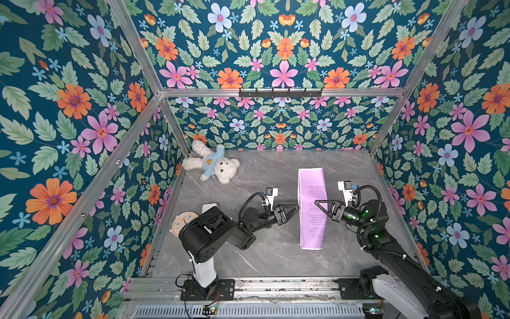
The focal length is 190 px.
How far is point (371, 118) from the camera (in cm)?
108.0
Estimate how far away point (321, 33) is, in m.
0.77
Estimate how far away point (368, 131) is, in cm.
115.1
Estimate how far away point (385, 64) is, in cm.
85.8
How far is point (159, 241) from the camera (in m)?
0.89
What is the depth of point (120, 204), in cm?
74.5
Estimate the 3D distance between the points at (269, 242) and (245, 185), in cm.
33.1
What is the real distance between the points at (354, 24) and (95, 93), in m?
0.94
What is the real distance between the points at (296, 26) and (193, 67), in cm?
46.5
